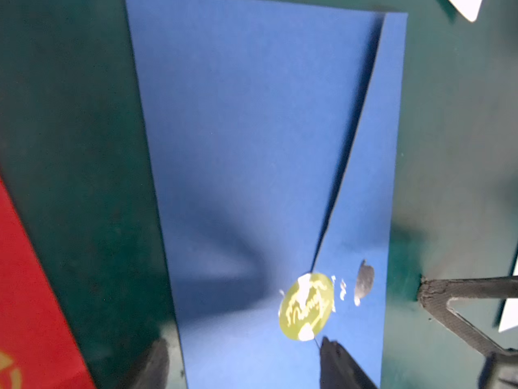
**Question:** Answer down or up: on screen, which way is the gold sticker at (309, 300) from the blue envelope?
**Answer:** down

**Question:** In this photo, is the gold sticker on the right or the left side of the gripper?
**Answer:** right

